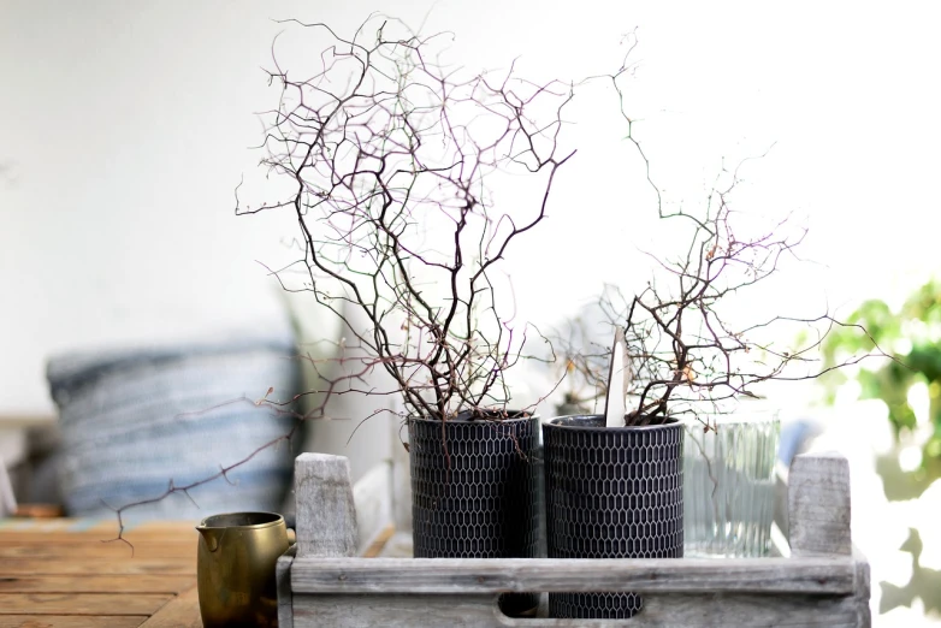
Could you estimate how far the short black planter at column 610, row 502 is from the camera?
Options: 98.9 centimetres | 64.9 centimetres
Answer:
98.9 centimetres
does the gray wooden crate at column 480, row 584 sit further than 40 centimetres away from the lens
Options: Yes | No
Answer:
Yes
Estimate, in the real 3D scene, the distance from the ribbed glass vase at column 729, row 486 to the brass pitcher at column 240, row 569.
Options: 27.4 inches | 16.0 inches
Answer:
16.0 inches
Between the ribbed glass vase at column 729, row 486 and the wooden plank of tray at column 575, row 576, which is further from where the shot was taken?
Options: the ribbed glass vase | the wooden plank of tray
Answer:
the ribbed glass vase
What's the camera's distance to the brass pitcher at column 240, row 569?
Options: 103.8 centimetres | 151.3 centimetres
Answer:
103.8 centimetres
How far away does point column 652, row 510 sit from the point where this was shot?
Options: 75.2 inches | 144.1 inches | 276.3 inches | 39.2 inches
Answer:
39.2 inches
